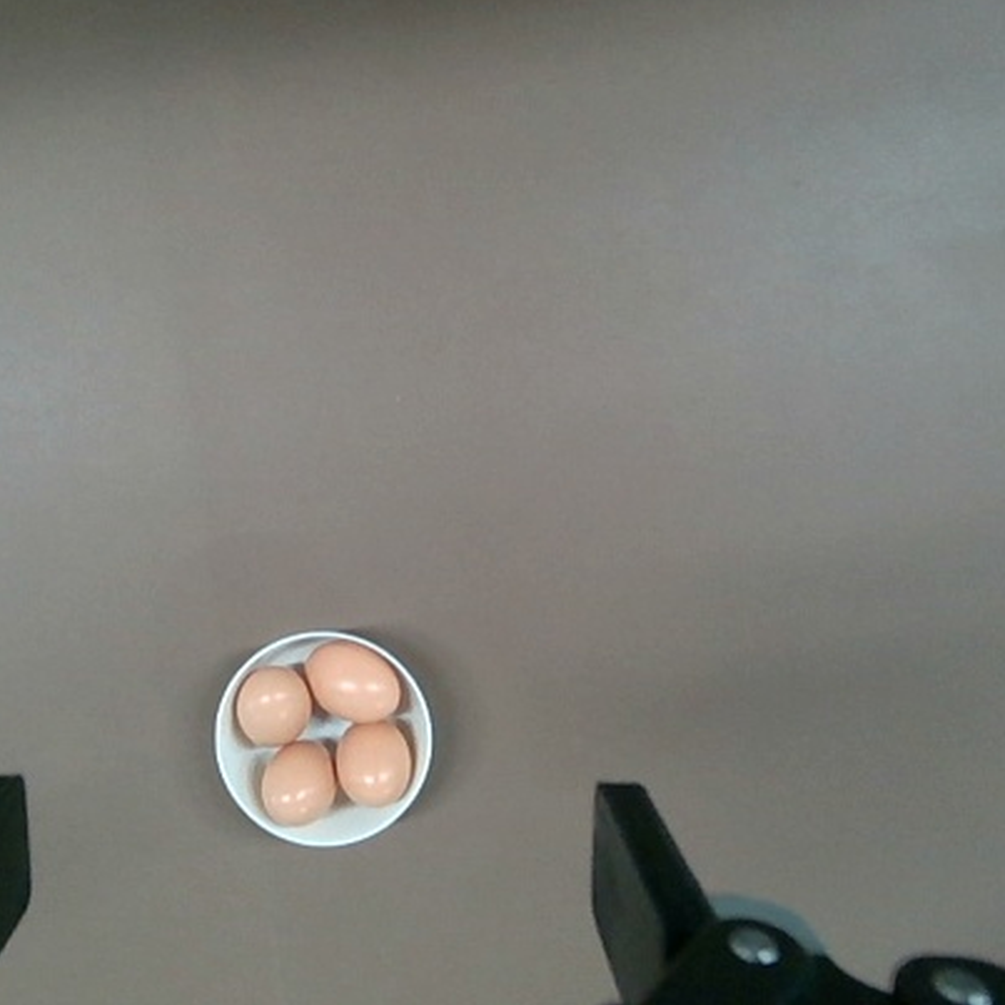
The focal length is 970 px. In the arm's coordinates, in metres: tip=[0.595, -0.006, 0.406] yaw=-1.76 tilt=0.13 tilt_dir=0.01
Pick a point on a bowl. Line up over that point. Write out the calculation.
Bowl: pixel (325, 739)
Where the gripper would land: (376, 559)
Offset right in the image ≈ -0.030 m
Offset up in the image ≈ -0.103 m
Image right, in the arm's axes = (cos(yaw), sin(yaw)) = (cos(-1.76), sin(-1.76)) = (-0.188, -0.982)
Image up, in the arm's axes = (-sin(yaw), cos(yaw)) = (0.982, -0.188)
Move = offset right × image right + offset up × image up = -0.030 × (-0.188, -0.982) + (-0.103) × (0.982, -0.188) = (-0.096, 0.049) m
Target = tip + move = (0.595, -0.006) + (-0.096, 0.049) = (0.499, 0.043) m
Distance to move = √((-0.096)² + 0.049²) = 0.108 m
Lined up before the move (within 0.02 m)? 0.108 ≥ 0.02, so no
